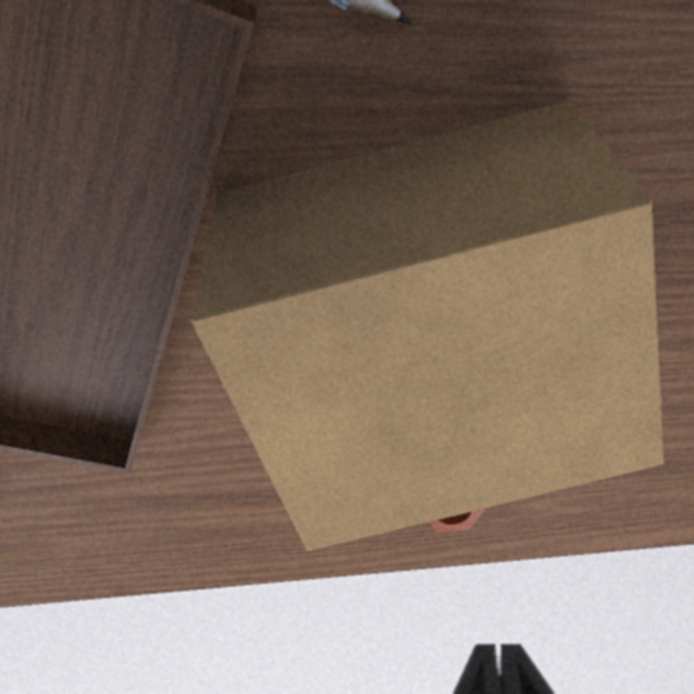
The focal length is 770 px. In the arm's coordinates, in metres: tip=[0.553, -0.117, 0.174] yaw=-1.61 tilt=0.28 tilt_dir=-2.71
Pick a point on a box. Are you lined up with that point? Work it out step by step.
Box: at (438, 324)
Spot straight below the gripper: (421, 308)
Offset right in the picture ≈ 0.005 m
Offset up in the picture ≈ -0.008 m
Picture right, in the arm's axes = (cos(yaw), sin(yaw)) = (cos(-1.61), sin(-1.61)) = (-0.039, -0.999)
Picture up, in the arm's axes = (-sin(yaw), cos(yaw)) = (0.999, -0.039)
Move = offset right * picture right + offset up * picture up = 0.005 * (-0.039, -0.999) + (-0.008) * (0.999, -0.039) = (-0.008, -0.005) m
Goal = tip + move = (0.553, -0.117) + (-0.008, -0.005) = (0.545, -0.122) m
Distance to move = sqrt((-0.008)^2 + (-0.005)^2) = 0.009 m
Lined up (within 0.02 m)? 0.009 < 0.02, so yes
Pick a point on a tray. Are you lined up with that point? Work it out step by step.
Tray: at (83, 208)
Spot straight below the gripper: (421, 308)
Offset right in the picture ≈ -0.134 m
Offset up in the picture ≈ 0.001 m
Picture right, in the arm's axes = (cos(yaw), sin(yaw)) = (cos(-1.61), sin(-1.61)) = (-0.039, -0.999)
Picture up, in the arm's axes = (-sin(yaw), cos(yaw)) = (0.999, -0.039)
Move = offset right * picture right + offset up * picture up = -0.134 * (-0.039, -0.999) + 0.001 * (0.999, -0.039) = (0.006, 0.134) m
Goal = tip + move = (0.553, -0.117) + (0.006, 0.134) = (0.559, 0.017) m
Distance to move = sqrt(0.006^2 + 0.134^2) = 0.134 m
Lined up (within 0.02 m)? 0.134 >= 0.02, so no
